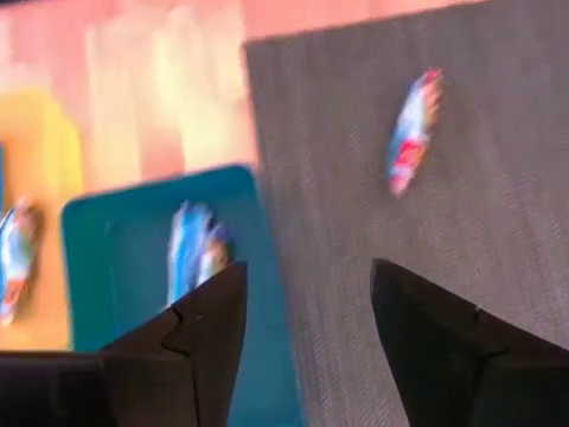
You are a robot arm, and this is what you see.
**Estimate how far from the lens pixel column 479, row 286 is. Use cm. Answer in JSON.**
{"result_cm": 37.3}

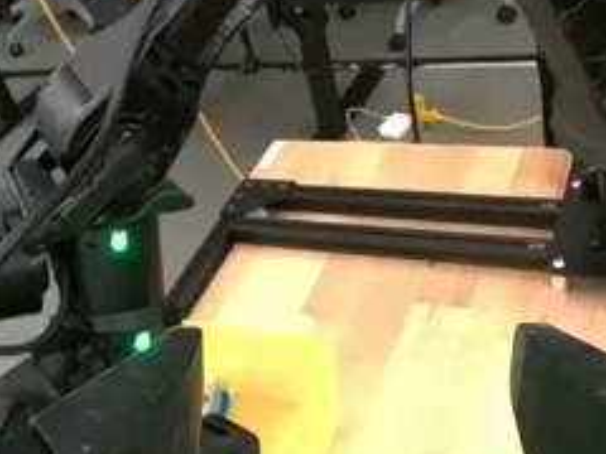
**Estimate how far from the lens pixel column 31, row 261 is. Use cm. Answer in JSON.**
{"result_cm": 40.2}

